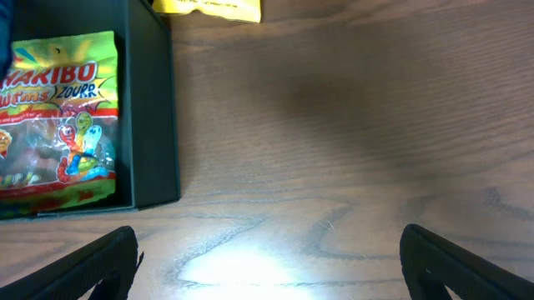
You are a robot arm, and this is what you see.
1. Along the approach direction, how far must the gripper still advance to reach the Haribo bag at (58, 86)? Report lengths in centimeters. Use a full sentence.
The forward distance from the fingertips along the approach axis to the Haribo bag at (58, 86) is 20 centimeters.
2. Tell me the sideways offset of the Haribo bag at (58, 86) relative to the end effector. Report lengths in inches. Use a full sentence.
The lateral offset of the Haribo bag at (58, 86) from the gripper fingertips is 8 inches to the left.
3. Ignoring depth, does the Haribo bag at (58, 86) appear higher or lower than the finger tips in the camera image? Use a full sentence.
In the camera image, the Haribo bag at (58, 86) appears higher than the finger tips.
